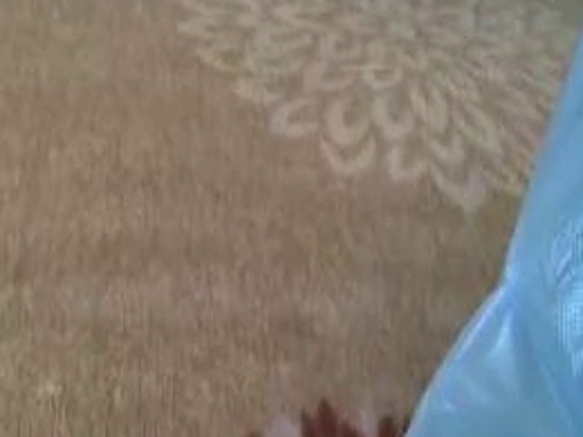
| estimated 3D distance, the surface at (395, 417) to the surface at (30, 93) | 0.34 metres |
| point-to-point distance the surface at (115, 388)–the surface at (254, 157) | 0.21 metres |
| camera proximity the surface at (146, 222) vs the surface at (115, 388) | The surface at (115, 388) |
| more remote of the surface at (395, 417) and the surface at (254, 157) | The surface at (254, 157) |
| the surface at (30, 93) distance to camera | 0.57 metres |
